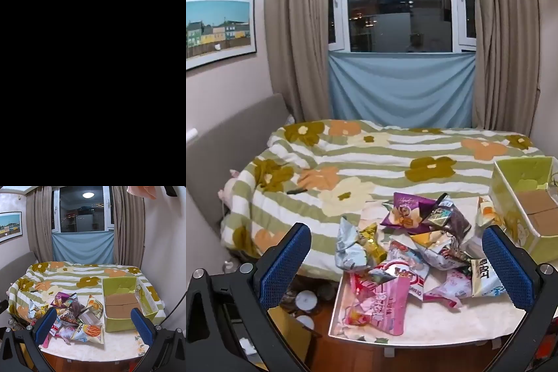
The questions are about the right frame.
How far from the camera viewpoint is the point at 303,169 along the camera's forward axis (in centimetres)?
112.0

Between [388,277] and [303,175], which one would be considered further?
[303,175]

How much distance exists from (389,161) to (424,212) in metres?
0.682

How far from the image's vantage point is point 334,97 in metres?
1.644

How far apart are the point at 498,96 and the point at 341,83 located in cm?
132.3

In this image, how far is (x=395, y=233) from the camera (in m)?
0.514

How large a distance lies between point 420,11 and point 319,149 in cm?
134.2

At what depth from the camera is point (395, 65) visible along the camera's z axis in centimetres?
141.6

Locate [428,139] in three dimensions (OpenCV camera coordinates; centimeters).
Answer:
(35.7, -29.2, 123.0)

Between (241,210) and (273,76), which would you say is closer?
(241,210)

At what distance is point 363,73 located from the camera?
4.881ft

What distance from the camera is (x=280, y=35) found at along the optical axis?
3.816ft

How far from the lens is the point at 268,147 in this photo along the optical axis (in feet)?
3.704

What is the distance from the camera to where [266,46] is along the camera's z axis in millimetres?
1229

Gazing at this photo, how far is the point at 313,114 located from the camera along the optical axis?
5.087ft

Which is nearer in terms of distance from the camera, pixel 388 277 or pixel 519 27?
pixel 388 277

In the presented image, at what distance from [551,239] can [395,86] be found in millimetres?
1575

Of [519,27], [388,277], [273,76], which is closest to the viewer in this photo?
[388,277]

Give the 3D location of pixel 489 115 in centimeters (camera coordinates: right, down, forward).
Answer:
(92.1, -54.9, 134.4)

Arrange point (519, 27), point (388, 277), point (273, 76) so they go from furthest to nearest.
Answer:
point (273, 76) → point (519, 27) → point (388, 277)

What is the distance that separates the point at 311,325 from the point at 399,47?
79.71 inches

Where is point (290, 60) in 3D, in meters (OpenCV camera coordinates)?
(-0.691, -0.965, 1.297)

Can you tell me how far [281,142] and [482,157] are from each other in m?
1.204
